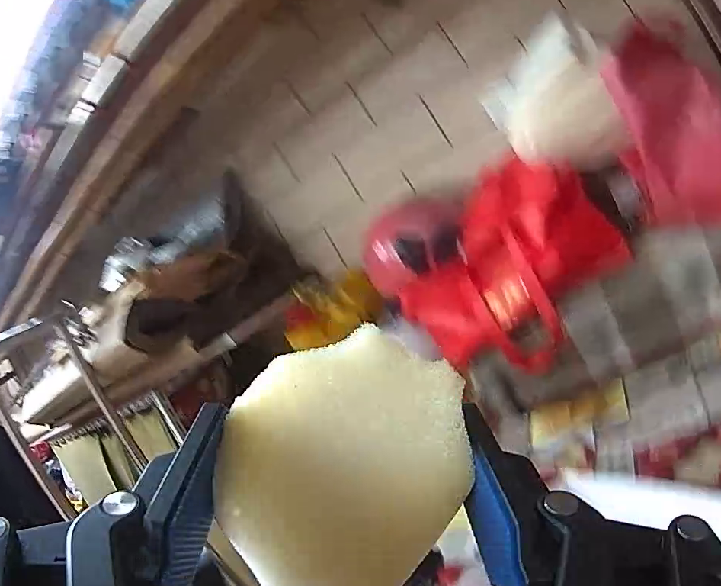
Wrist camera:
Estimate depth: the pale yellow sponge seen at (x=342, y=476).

approximately 0.102 metres

